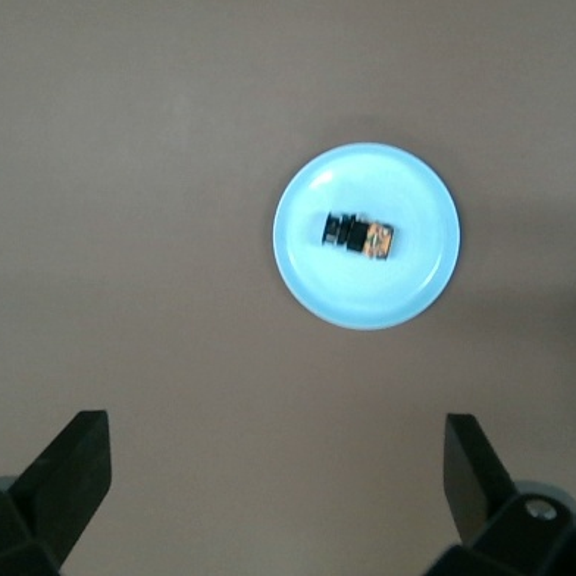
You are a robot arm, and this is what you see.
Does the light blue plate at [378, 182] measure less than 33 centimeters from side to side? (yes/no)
Yes.
